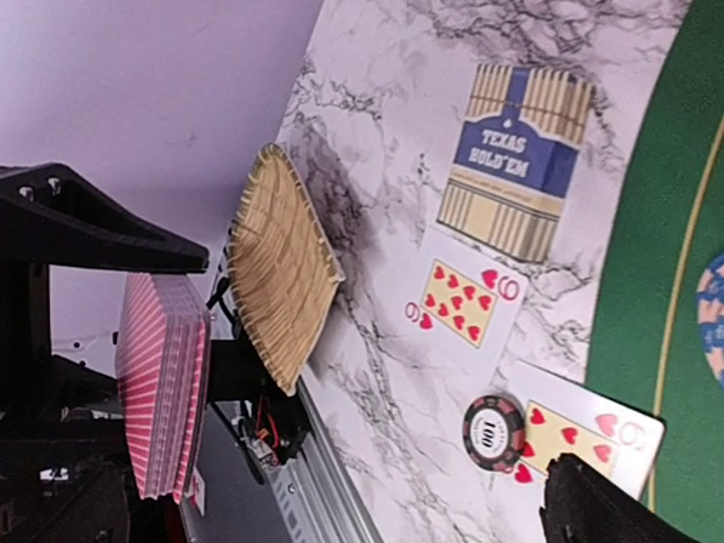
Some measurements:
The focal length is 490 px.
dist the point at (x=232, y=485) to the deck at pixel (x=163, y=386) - 52.3 centimeters
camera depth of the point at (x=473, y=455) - 24.7 centimeters
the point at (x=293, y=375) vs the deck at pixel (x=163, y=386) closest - the deck at pixel (x=163, y=386)
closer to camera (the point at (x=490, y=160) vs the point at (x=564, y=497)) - the point at (x=564, y=497)
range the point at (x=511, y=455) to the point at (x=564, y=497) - 14.6 centimeters
